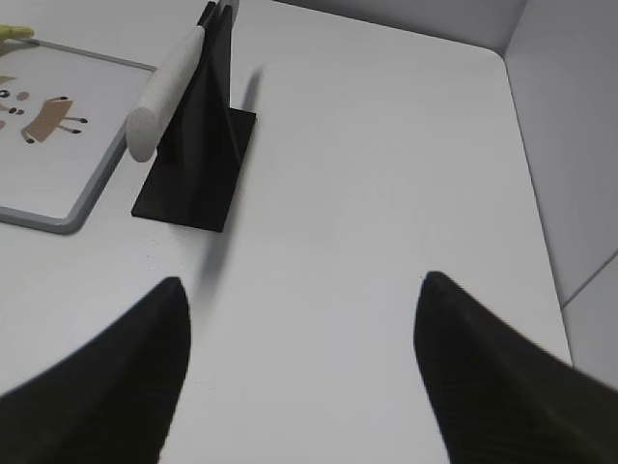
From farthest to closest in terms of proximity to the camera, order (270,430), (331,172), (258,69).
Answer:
1. (258,69)
2. (331,172)
3. (270,430)

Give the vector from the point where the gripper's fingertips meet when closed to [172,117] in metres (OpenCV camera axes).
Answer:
(-0.092, -0.090, 0.199)

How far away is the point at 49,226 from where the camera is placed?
14.96 inches

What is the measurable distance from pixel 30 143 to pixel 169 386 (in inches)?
15.95

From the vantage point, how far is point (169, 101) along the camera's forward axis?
0.29 meters

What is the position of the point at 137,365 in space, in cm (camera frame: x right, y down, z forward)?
(-3.1, 2.7, 8.5)

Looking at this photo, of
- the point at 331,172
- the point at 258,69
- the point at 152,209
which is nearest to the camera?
the point at 152,209

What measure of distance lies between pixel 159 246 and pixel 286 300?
114mm

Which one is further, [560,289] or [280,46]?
[280,46]

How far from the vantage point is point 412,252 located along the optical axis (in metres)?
0.43

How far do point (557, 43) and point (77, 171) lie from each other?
0.50 metres

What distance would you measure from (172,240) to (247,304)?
86 millimetres

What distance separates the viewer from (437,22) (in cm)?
65.7

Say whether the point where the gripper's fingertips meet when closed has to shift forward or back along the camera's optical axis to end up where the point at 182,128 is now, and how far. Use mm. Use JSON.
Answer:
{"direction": "forward", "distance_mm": 208}

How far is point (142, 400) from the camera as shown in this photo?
8.8cm

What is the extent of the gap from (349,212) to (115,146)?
226mm

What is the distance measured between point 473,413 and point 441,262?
35.2 cm

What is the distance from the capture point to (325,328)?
37.3 centimetres

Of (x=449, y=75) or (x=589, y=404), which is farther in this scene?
(x=449, y=75)

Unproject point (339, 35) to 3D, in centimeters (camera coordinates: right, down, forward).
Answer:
(3.7, -23.2, 61.9)

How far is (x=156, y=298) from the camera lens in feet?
0.34

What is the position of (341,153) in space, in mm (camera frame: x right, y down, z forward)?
(32, -63, 492)

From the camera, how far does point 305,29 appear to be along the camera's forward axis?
2.015ft

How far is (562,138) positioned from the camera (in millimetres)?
473

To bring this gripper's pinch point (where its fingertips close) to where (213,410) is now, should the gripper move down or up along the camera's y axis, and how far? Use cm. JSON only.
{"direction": "down", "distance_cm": 10.8}

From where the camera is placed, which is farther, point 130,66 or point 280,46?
point 280,46

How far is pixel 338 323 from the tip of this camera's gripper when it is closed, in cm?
26.4
